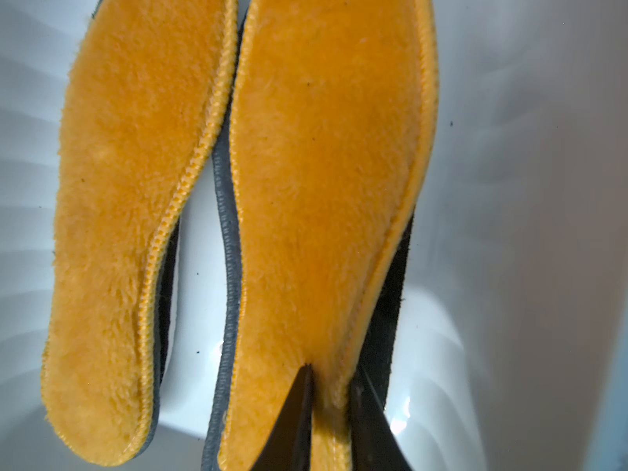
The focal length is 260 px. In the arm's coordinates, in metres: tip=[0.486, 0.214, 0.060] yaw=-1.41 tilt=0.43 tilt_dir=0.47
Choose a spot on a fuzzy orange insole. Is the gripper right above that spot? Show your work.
Fuzzy orange insole: pixel (334, 103)
Going straight down, the gripper lands at: (332, 381)
Offset right in the picture ≈ 0.000 m
Offset up in the picture ≈ 0.091 m
Picture right, in the arm's axes = (cos(yaw), sin(yaw)) = (cos(-1.41), sin(-1.41)) = (0.160, -0.987)
Picture up, in the arm's axes = (-sin(yaw), cos(yaw)) = (0.987, 0.160)
Move = offset right × picture right + offset up × picture up = 0.000 × (0.160, -0.987) + 0.091 × (0.987, 0.160) = (0.090, 0.015) m
New position = tip + move = (0.486, 0.214) + (0.090, 0.015) = (0.576, 0.229) m
Distance to move = √(0.090² + 0.015²) = 0.091 m
Lined up (within 0.02 m)? 0.091 ≥ 0.02, so no
